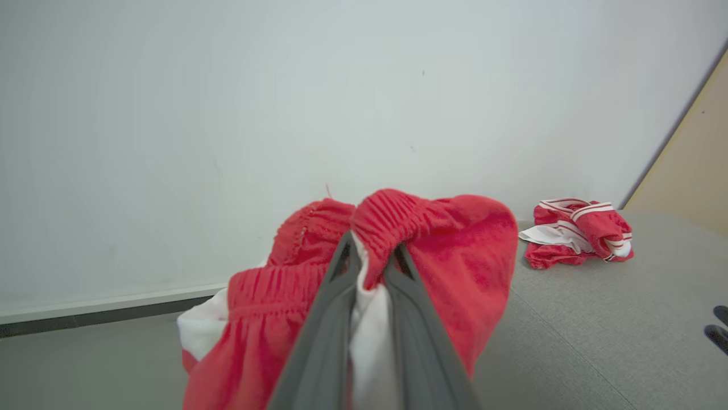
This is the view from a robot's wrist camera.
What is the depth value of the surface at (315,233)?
The surface at (315,233) lies at roughly 11.2 cm from the camera.
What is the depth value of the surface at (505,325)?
The surface at (505,325) lies at roughly 45.0 cm from the camera.
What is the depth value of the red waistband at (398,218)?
The red waistband at (398,218) lies at roughly 9.9 cm from the camera.
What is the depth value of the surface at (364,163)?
The surface at (364,163) lies at roughly 66.7 cm from the camera.
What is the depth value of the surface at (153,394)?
The surface at (153,394) lies at roughly 50.9 cm from the camera.
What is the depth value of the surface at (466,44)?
The surface at (466,44) lies at roughly 60.7 cm from the camera.
